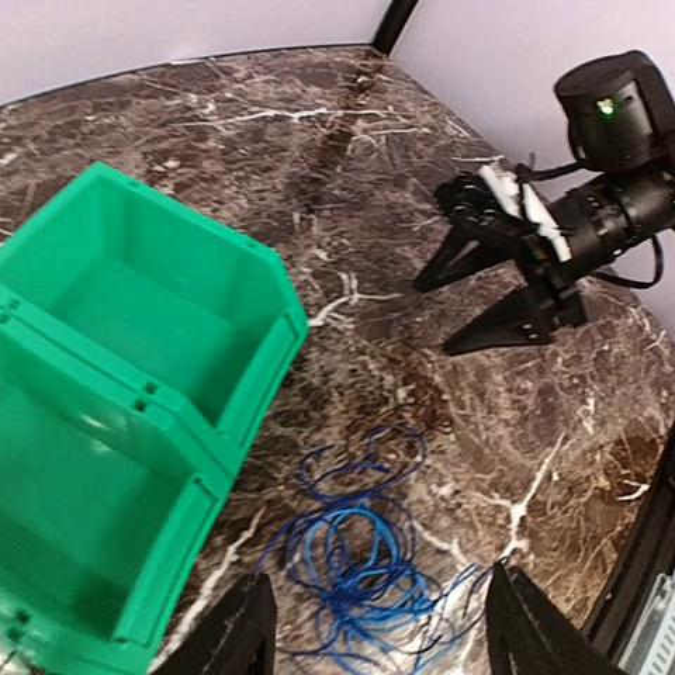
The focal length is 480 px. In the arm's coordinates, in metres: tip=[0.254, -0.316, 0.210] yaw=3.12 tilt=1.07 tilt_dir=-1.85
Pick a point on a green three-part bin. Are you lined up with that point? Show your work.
Green three-part bin: at (83, 369)
Where the gripper would land if lowered straight down: (242, 611)
Gap right in the picture ≈ -0.101 m
Gap up in the picture ≈ 0.096 m
Picture right, in the arm's axes = (cos(yaw), sin(yaw)) = (cos(3.12), sin(3.12)) = (-1.000, 0.022)
Picture up, in the arm's axes = (-sin(yaw), cos(yaw)) = (-0.022, -1.000)
Move = gap right × picture right + gap up × picture up = -0.101 × (-1.000, 0.022) + 0.096 × (-0.022, -1.000) = (0.099, -0.098) m
New position = tip + move = (0.254, -0.316) + (0.099, -0.098) = (0.353, -0.414) m
Distance to move = √(0.099² + (-0.098)²) = 0.139 m
Lined up (within 0.02 m)? 0.139 ≥ 0.02, so no
